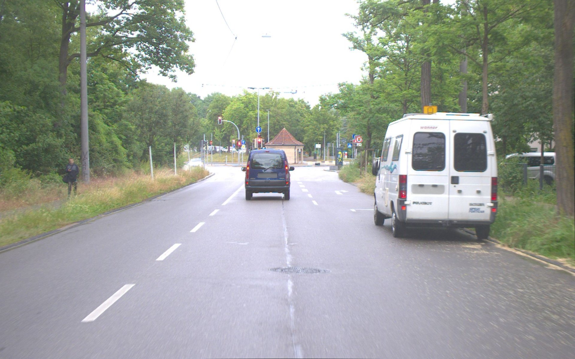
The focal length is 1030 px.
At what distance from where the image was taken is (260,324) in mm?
9618

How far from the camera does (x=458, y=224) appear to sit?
19759 millimetres

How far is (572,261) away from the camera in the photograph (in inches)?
631

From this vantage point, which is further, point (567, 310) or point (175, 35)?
point (175, 35)

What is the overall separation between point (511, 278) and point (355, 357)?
6498 millimetres

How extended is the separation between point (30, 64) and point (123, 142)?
922 centimetres

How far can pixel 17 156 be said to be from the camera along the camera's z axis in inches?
1799

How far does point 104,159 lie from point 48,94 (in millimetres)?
13838

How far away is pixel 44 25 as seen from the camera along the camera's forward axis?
5981cm

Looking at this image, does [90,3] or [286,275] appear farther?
[90,3]

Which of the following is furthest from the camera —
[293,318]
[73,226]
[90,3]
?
[90,3]

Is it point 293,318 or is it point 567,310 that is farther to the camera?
point 567,310

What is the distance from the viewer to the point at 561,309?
35.7 ft

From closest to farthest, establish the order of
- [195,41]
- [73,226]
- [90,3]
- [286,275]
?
[286,275] < [73,226] < [90,3] < [195,41]

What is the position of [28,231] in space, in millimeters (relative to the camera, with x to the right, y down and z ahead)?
(-5314, 1145, 21157)

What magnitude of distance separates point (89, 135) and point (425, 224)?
151 feet

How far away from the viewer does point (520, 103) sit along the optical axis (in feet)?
139

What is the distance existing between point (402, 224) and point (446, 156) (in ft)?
5.78

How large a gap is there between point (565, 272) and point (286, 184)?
21603 millimetres

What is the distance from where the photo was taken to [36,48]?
60836mm

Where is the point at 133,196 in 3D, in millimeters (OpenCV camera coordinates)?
(-5224, 711, 35323)

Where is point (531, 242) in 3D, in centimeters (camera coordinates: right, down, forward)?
(433, 116, 1805)

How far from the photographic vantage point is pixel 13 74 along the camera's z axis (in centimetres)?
5064
